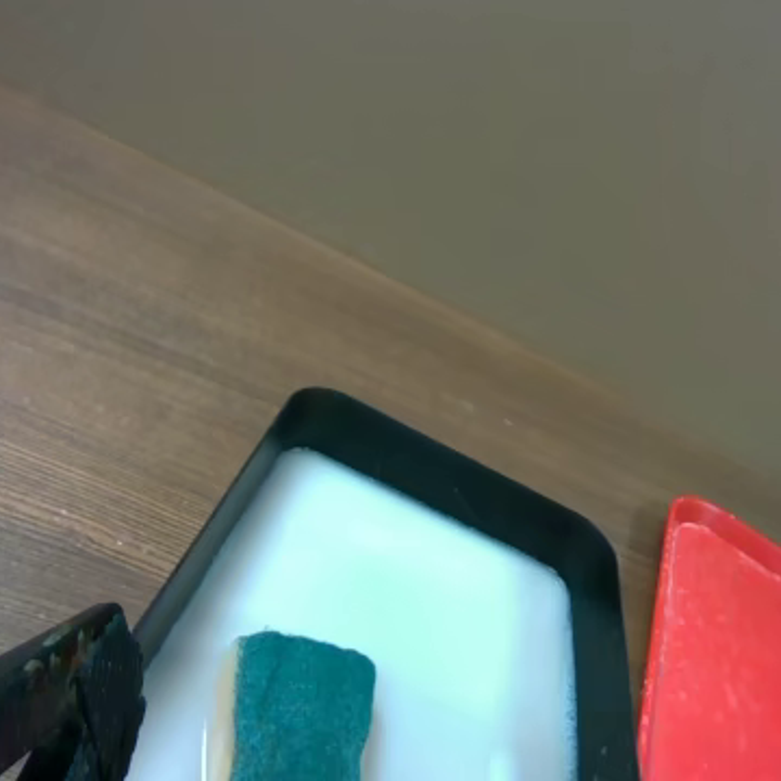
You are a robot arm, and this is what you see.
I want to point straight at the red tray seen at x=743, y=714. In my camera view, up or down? down
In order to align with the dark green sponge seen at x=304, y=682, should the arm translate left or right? left
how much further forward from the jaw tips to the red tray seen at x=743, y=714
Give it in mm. 196 mm
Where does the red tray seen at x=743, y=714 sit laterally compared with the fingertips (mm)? right by 139 mm
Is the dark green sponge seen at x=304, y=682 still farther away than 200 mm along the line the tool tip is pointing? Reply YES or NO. NO
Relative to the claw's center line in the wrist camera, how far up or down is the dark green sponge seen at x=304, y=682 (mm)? down by 119 mm
